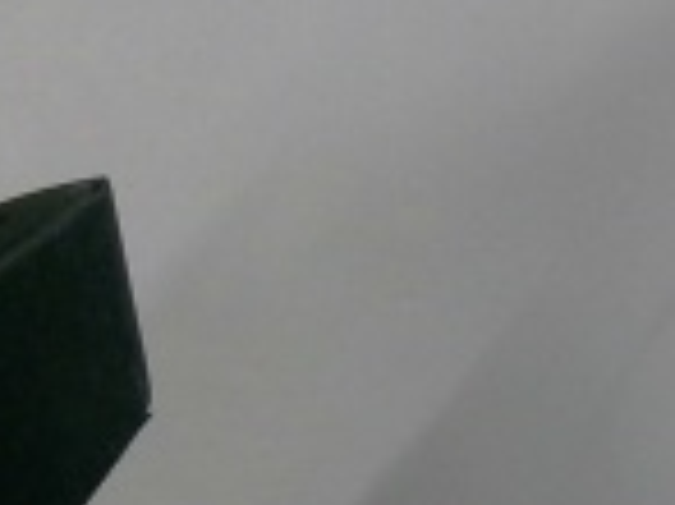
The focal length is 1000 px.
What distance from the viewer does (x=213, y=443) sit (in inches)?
5.51

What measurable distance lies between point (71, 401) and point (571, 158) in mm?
82

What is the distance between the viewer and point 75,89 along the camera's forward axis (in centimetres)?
18.2

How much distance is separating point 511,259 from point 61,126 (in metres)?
0.08

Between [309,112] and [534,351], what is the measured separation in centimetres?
5.6

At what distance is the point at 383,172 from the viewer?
152 millimetres

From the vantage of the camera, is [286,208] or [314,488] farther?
[286,208]

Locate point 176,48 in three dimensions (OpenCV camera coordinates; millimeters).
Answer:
(-26, -35, 179)

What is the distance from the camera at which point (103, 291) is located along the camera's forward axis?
9.1cm

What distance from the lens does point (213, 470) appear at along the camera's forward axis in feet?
0.45

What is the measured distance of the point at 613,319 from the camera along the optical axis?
12.7cm

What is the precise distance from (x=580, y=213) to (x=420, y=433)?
0.04m

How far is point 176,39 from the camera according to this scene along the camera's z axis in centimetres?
18.0

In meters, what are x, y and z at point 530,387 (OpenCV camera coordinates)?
(0.025, 0.018, 0.127)

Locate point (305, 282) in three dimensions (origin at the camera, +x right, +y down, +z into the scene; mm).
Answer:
(-4, 4, 147)

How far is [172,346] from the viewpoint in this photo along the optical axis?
0.15 metres

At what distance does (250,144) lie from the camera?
6.42 inches

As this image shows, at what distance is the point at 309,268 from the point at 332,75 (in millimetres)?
35

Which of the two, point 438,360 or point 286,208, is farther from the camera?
point 286,208

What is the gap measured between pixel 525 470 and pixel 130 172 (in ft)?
0.27
